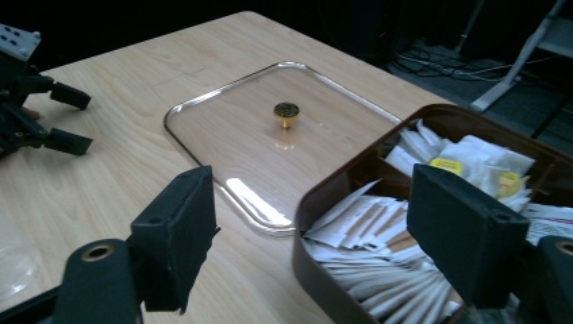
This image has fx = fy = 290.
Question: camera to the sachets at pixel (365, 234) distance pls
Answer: Maybe 24.1cm.

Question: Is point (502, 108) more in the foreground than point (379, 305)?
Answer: No

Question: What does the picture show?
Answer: A robot gripper is over a light wooden table that holds a clear tray with a small gold knob on it and a brown container full of paper packets.

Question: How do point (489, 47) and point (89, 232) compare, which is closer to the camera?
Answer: Point (89, 232), I think.

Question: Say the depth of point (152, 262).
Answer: Roughly 6.4cm.

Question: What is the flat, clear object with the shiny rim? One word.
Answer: Tray

